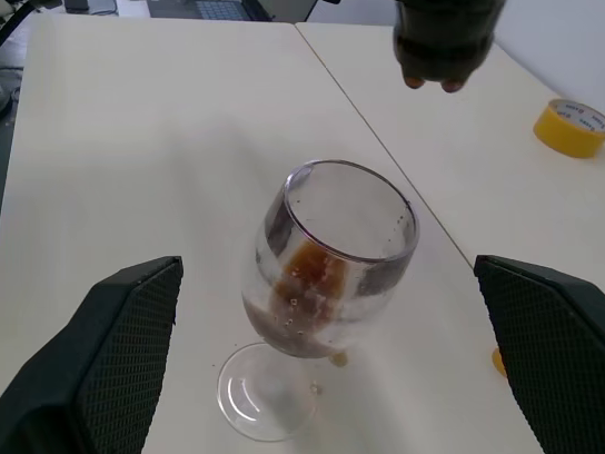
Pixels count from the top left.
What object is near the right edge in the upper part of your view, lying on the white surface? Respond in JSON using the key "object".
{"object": "roll of yellow tape"}
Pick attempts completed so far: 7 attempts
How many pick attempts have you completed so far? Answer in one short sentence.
I have completed 7 pick attempts so far.
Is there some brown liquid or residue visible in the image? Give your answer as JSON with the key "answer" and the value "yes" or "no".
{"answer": "yes"}
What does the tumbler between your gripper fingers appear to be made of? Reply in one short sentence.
It appears to be made of clear glass.
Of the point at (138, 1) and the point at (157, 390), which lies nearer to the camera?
The point at (157, 390) is nearer the lens.
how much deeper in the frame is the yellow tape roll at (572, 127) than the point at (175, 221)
Estimated 0.18 meters.
